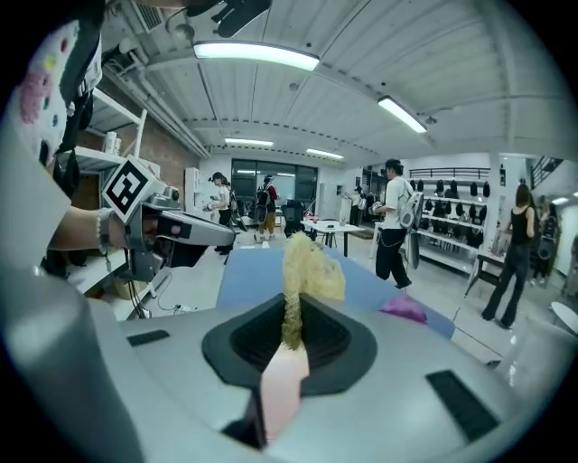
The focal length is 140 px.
1. which is nearer, the spot at pixel (317,313) or the sponge at (305,269)
The spot at pixel (317,313)
2. Checking: how far is the spot at pixel (346,228) from my camera right now?
173.5 cm
3. Which has more distance from the camera: the spot at pixel (181,233) or the spot at pixel (336,137)?
The spot at pixel (336,137)
4. The spot at pixel (294,224) nearer to the lens than the spot at pixel (367,307)?
No
5. What distance separates the spot at pixel (277,165) from the camera?
443.3 cm
6. Give the 3D distance separating the spot at pixel (317,313) and the spot at pixel (181,233).
17.4 cm
7. How far do you reckon the sponge at (305,269) is from the spot at pixel (336,137)?
395.1 cm
